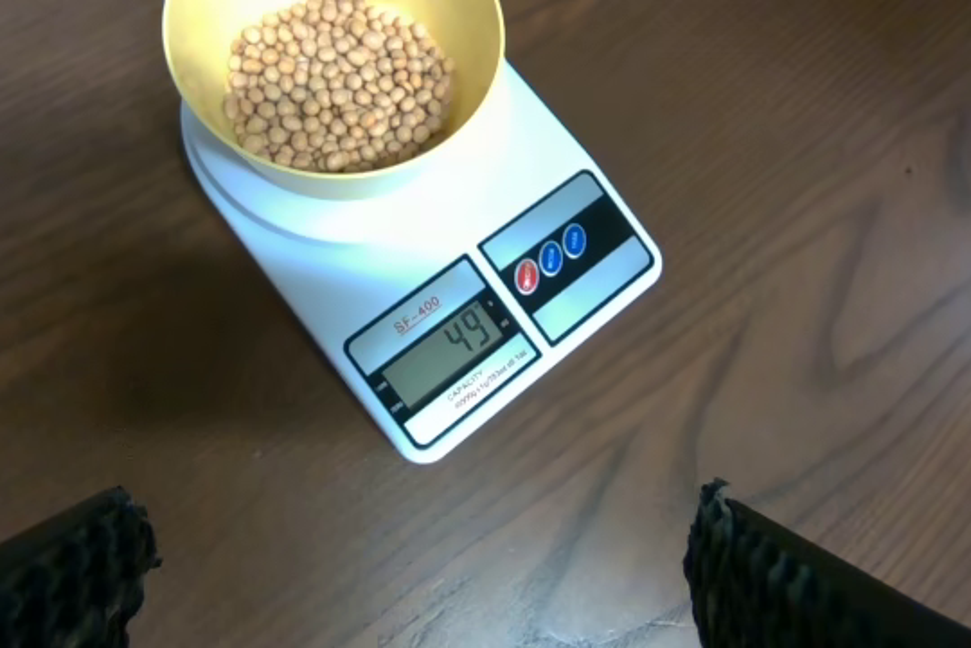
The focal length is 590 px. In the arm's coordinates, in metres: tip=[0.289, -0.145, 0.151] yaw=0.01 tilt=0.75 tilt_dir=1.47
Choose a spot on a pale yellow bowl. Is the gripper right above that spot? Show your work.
Pale yellow bowl: pixel (473, 53)
Going straight down, the gripper lands at: (386, 510)
Error right in the image ≈ 0.026 m
Error up in the image ≈ 0.170 m
Image right, in the arm's axes = (cos(yaw), sin(yaw)) = (cos(0.01), sin(0.01)) = (1.000, 0.010)
Image up, in the arm's axes = (-sin(yaw), cos(yaw)) = (-0.010, 1.000)
Move = error right × image right + error up × image up = 0.026 × (1.000, 0.010) + 0.170 × (-0.010, 1.000) = (0.024, 0.170) m
Goal = tip + move = (0.289, -0.145) + (0.024, 0.170) = (0.313, 0.025) m
Distance to move = √(0.024² + 0.170²) = 0.172 m
Lined up (within 0.02 m)? 0.172 ≥ 0.02, so no
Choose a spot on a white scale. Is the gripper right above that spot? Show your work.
White scale: pixel (457, 270)
Going straight down, the gripper lands at: (386, 510)
Error right in the image ≈ 0.027 m
Error up in the image ≈ 0.099 m
Image right, in the arm's axes = (cos(yaw), sin(yaw)) = (cos(0.01), sin(0.01)) = (1.000, 0.010)
Image up, in the arm's axes = (-sin(yaw), cos(yaw)) = (-0.010, 1.000)
Move = error right × image right + error up × image up = 0.027 × (1.000, 0.010) + 0.099 × (-0.010, 1.000) = (0.026, 0.099) m
Goal = tip + move = (0.289, -0.145) + (0.026, 0.099) = (0.315, -0.046) m
Distance to move = √(0.026² + 0.099²) = 0.102 m
Lined up (within 0.02 m)? 0.102 ≥ 0.02, so no
